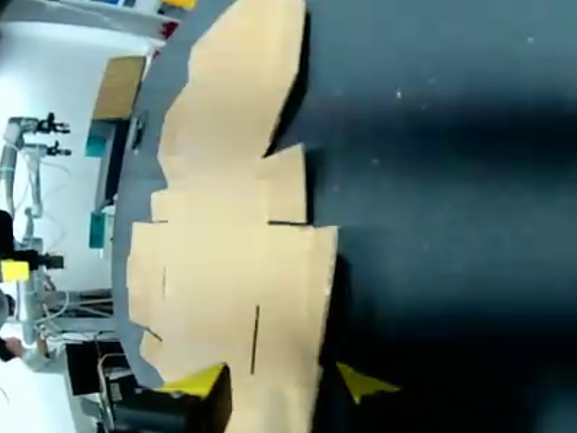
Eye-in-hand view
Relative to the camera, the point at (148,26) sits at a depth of 275.5 centimetres.
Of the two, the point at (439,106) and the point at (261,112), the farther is the point at (261,112).
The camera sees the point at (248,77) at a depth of 20.6 centimetres.
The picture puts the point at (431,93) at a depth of 10.3 centimetres.
